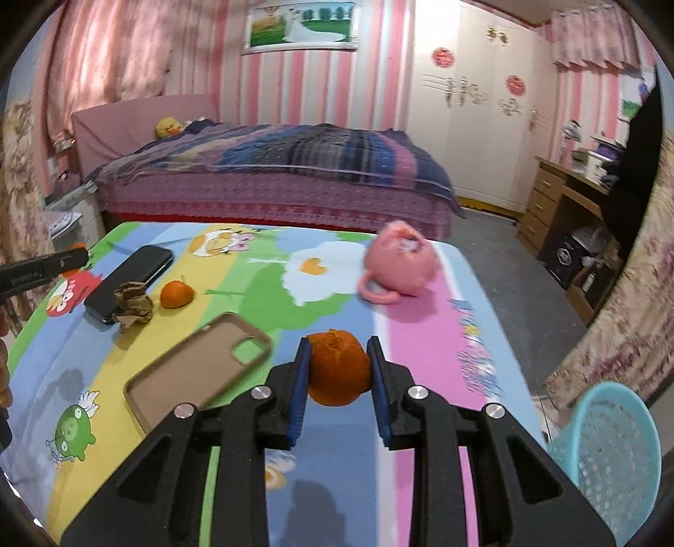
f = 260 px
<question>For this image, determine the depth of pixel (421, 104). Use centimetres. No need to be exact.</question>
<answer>Around 180 centimetres.</answer>
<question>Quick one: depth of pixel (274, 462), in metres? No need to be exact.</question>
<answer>Around 0.15 metres.</answer>
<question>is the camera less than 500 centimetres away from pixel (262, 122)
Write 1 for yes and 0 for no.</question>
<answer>1</answer>
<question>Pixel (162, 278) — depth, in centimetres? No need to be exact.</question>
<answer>Around 30 centimetres.</answer>
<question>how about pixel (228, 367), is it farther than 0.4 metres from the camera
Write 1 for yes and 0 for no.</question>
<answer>0</answer>
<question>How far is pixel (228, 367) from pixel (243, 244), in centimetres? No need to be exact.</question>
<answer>Around 21 centimetres.</answer>
